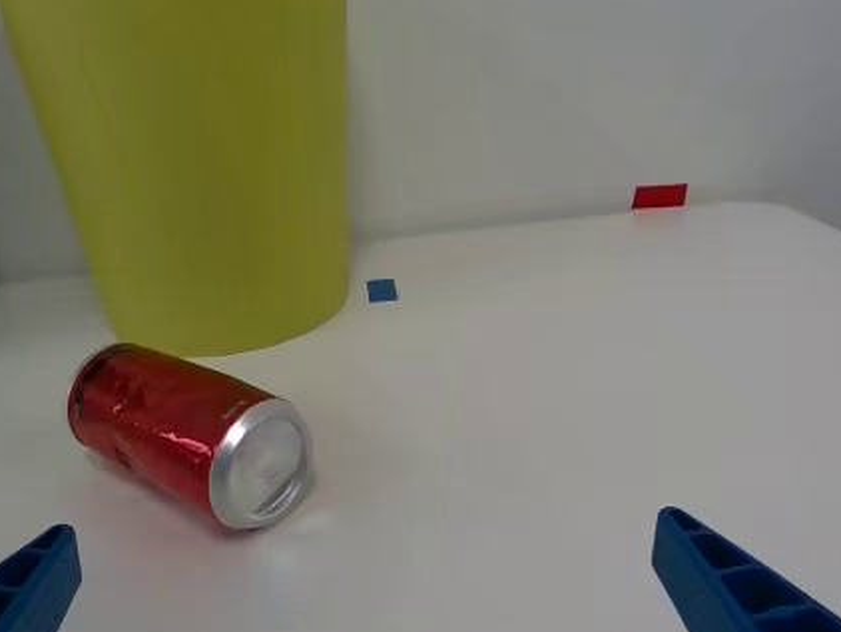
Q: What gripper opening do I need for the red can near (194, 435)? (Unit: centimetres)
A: 5.3 centimetres
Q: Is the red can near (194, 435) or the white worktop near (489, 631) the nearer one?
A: the white worktop
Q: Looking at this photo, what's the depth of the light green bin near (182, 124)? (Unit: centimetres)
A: 39.1 centimetres
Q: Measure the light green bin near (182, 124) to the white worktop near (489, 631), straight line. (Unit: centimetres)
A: 27.5 centimetres
